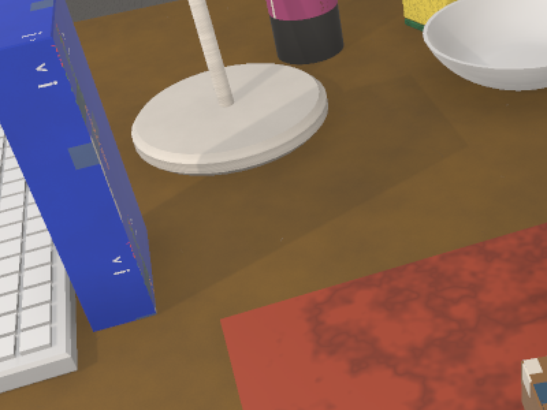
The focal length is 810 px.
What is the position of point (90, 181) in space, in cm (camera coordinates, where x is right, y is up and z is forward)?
(-9.0, 1.2, 41.4)

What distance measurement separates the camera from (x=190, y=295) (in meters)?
0.47

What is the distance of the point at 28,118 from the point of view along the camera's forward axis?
39.1 cm

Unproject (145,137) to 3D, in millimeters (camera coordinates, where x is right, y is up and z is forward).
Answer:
(-93, 49, 608)

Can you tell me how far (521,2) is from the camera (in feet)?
2.18

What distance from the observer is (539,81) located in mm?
562

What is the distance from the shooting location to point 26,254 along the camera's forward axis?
0.51 metres

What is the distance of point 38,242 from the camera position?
0.52 meters

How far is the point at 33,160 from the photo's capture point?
15.84 inches

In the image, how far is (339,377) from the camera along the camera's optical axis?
39.6 centimetres

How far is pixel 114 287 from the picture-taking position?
450 millimetres
